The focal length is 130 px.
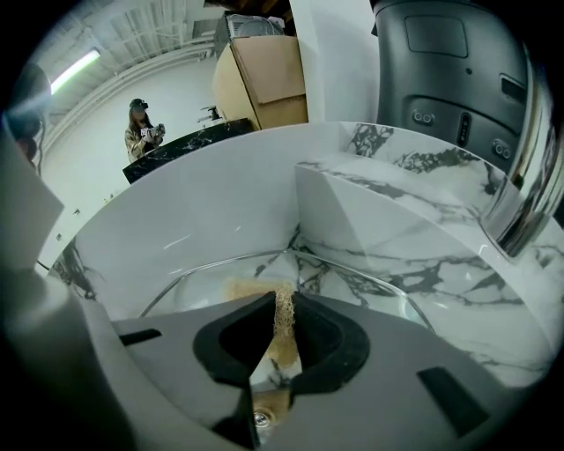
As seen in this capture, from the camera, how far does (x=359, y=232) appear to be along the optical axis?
0.352 ft

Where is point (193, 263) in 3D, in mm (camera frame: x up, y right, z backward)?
(-41, -101, -129)

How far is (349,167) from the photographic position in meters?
0.12

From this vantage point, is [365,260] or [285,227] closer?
[365,260]

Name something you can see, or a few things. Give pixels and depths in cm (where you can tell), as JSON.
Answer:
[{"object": "glass pot lid", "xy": [190, 287]}, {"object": "marble sink", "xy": [397, 211], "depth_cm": 7.1}, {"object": "tan sponge", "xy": [281, 330], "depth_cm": 9.5}]

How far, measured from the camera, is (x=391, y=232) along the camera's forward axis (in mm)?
80

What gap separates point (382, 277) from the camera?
10.3cm

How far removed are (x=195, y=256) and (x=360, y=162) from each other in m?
0.20

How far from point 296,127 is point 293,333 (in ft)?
0.62

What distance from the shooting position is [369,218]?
93mm

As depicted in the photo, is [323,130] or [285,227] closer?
[323,130]

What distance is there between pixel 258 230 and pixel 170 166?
4.41 inches

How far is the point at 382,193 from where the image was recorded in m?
0.08

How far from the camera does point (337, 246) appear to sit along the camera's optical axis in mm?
145

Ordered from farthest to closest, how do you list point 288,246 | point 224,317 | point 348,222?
point 288,246, point 348,222, point 224,317

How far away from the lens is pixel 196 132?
0.36 m

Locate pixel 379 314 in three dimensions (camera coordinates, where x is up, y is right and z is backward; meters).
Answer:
(-0.052, 0.056, -0.060)

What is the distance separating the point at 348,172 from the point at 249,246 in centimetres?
13.9
